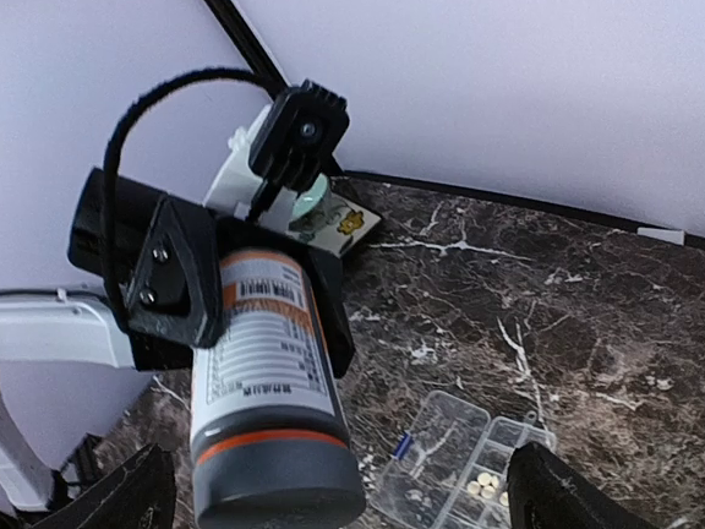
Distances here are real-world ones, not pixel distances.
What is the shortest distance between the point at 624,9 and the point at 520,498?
395 mm

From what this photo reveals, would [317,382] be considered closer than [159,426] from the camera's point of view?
Yes

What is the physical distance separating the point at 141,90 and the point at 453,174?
20.61 inches

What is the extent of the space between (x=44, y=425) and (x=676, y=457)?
0.909 m

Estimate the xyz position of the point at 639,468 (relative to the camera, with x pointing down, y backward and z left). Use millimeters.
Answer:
(173, -271, -245)

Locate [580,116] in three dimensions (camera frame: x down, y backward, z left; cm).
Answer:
(-16.2, -40.0, -25.5)

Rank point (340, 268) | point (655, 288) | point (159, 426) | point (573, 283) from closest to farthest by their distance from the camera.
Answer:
point (340, 268)
point (655, 288)
point (573, 283)
point (159, 426)

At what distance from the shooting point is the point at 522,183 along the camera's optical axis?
0.544 metres

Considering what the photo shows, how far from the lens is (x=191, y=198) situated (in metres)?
0.702

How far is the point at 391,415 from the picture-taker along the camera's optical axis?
1.399 feet

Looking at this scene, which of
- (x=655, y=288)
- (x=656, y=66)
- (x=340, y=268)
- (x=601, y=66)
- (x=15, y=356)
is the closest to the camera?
(x=340, y=268)

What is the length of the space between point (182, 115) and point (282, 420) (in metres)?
0.672

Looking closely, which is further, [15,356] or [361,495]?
[15,356]

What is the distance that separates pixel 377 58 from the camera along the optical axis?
0.537 meters

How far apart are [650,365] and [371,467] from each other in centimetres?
29.4

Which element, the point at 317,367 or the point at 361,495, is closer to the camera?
the point at 361,495

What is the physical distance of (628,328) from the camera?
356mm

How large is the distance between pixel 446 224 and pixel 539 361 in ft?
0.826

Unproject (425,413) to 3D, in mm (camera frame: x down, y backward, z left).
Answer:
(153, -411, -76)

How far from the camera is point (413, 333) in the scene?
486 millimetres

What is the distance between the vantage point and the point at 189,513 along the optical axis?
44.2 cm

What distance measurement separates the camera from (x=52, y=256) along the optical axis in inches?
21.72

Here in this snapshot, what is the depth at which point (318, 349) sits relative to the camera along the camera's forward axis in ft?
0.476
